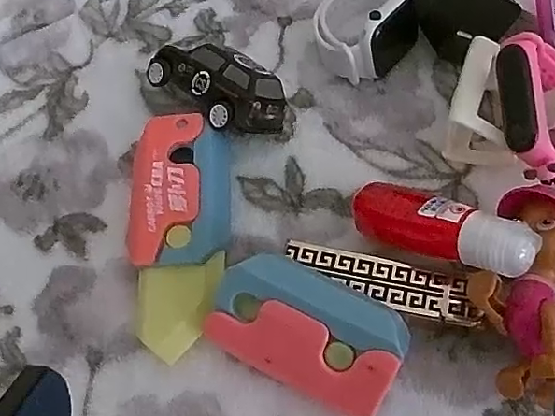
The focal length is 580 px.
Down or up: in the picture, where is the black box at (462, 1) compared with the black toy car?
Up.
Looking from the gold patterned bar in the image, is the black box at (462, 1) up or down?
Up.
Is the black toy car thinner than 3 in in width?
Yes.
